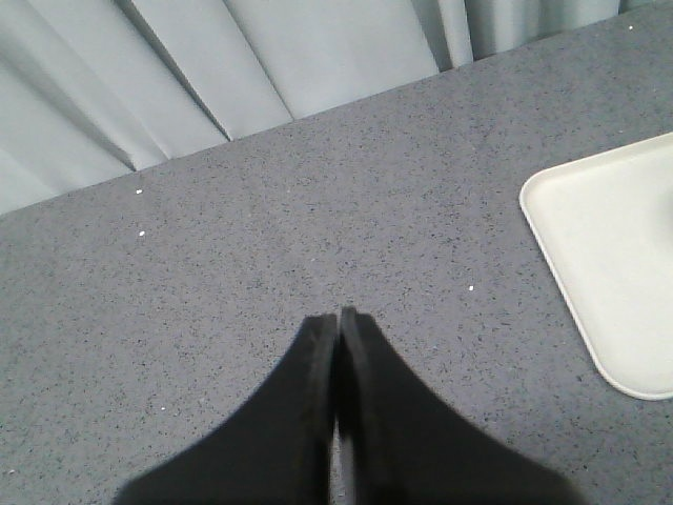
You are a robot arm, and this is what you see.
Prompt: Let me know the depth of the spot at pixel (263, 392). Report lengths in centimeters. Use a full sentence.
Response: The spot at pixel (263, 392) lies at roughly 8.0cm from the camera.

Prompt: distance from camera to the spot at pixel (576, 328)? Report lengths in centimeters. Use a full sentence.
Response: The camera sees the spot at pixel (576, 328) at a depth of 39.9cm.

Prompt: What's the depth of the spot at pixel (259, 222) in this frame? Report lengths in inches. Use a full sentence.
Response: Seen from the camera, the spot at pixel (259, 222) lies at a depth of 22.5in.

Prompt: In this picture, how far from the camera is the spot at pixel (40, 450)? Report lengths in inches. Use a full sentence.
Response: In this image, the depth of the spot at pixel (40, 450) is roughly 18.9in.

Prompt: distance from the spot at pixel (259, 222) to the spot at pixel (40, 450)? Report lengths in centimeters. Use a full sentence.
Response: The straight-line distance between the spot at pixel (259, 222) and the spot at pixel (40, 450) is 29.8cm.

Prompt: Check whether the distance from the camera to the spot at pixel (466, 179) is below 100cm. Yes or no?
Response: Yes

